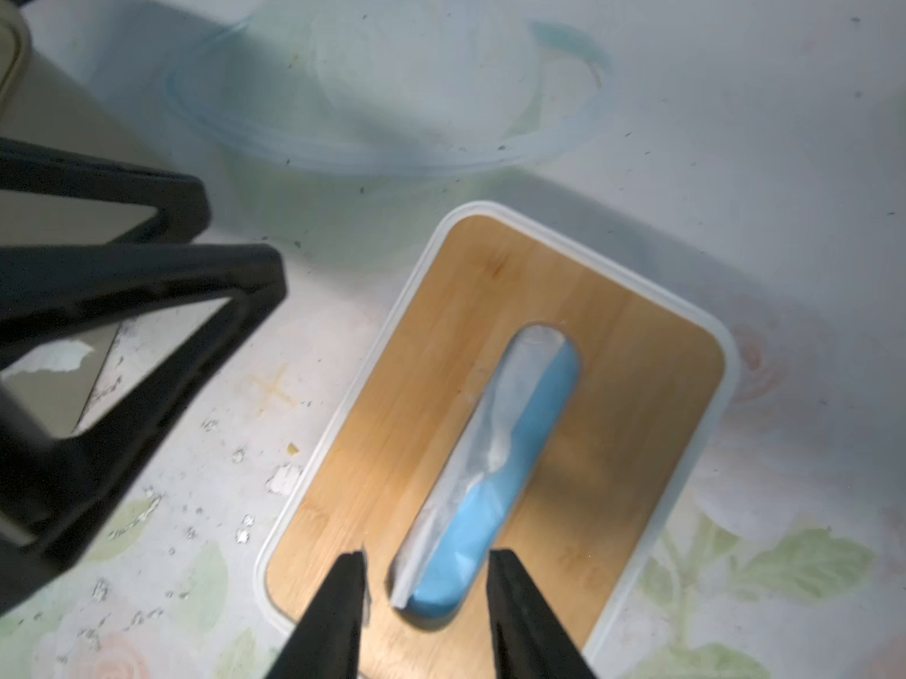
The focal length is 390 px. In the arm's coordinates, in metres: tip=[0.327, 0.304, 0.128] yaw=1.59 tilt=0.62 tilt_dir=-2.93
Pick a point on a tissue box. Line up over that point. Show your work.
Tissue box: at (454, 358)
Spot straight below the gripper: (435, 508)
Offset right in the image: about 0.008 m
Offset up in the image: about 0.053 m
Image right, in the arm's axes = (cos(yaw), sin(yaw)) = (cos(1.59), sin(1.59)) = (-0.019, 1.000)
Image up, in the arm's axes = (-sin(yaw), cos(yaw)) = (-1.000, -0.019)
Move = offset right * image right + offset up * image up = 0.008 * (-0.019, 1.000) + 0.053 * (-1.000, -0.019) = (-0.053, 0.007) m
New position = tip + move = (0.327, 0.304) + (-0.053, 0.007) = (0.274, 0.311) m
Distance to move = sqrt((-0.053)^2 + 0.007^2) = 0.053 m
Lined up before the move (within 0.02 m)? 0.053 >= 0.02, so no
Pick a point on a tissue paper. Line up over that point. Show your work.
Tissue paper: at (503, 465)
Spot straight below the gripper: (435, 508)
Offset right in the image: about 0.025 m
Offset up in the image: about 0.016 m
Image right, in the arm's axes = (cos(yaw), sin(yaw)) = (cos(1.59), sin(1.59)) = (-0.019, 1.000)
Image up, in the arm's axes = (-sin(yaw), cos(yaw)) = (-1.000, -0.019)
Move = offset right * image right + offset up * image up = 0.025 * (-0.019, 1.000) + 0.016 * (-1.000, -0.019) = (-0.016, 0.025) m
New position = tip + move = (0.327, 0.304) + (-0.016, 0.025) = (0.311, 0.329) m
Distance to move = sqrt((-0.016)^2 + 0.025^2) = 0.030 m
Lined up before the move (within 0.02 m)? 0.030 >= 0.02, so no
